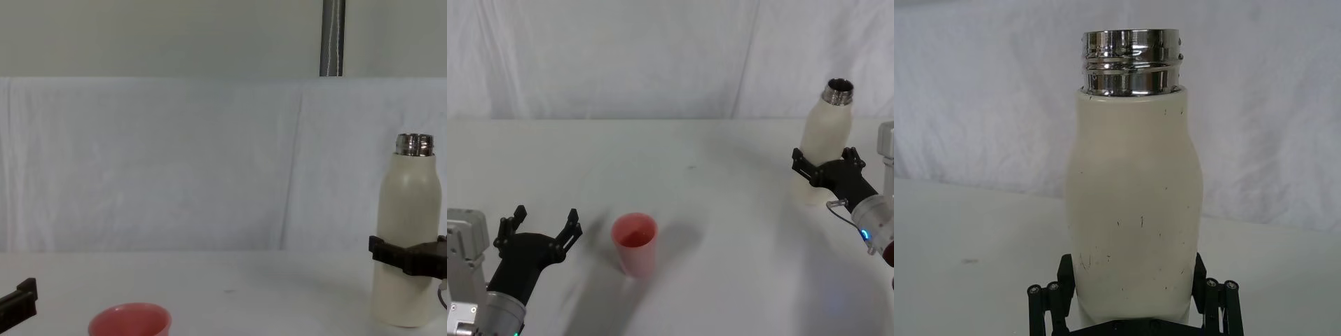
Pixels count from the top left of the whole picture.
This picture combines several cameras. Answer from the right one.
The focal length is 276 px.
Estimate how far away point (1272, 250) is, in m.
0.326
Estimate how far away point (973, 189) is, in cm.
49.6
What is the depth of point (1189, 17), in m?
0.359
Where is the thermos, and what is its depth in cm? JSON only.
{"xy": [1136, 210], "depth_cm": 11.4}
